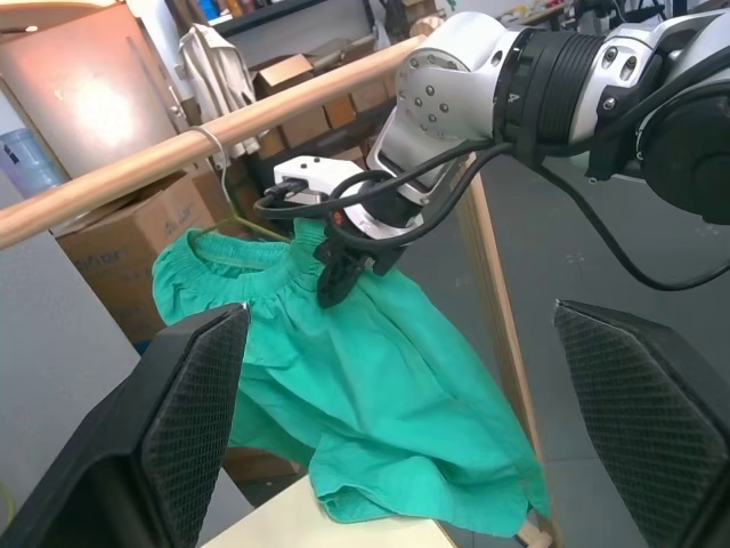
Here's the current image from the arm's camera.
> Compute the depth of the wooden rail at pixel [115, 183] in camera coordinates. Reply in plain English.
Along the camera's viewing axis, the wooden rail at pixel [115, 183] is 28.9 cm out.
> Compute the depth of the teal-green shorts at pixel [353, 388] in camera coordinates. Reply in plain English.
Along the camera's viewing axis, the teal-green shorts at pixel [353, 388] is 37.0 cm out.
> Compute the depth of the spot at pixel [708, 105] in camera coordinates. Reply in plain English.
Along the camera's viewing axis, the spot at pixel [708, 105] is 18.6 cm out.
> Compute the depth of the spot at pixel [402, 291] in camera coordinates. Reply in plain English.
Along the camera's viewing axis, the spot at pixel [402, 291] is 38.8 cm out.
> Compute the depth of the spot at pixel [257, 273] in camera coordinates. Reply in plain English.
Along the camera's viewing axis, the spot at pixel [257, 273] is 39.1 cm out.
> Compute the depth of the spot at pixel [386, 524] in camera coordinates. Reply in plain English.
Along the camera's viewing axis, the spot at pixel [386, 524] is 35.0 cm out.
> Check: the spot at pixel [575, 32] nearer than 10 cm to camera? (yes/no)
No.
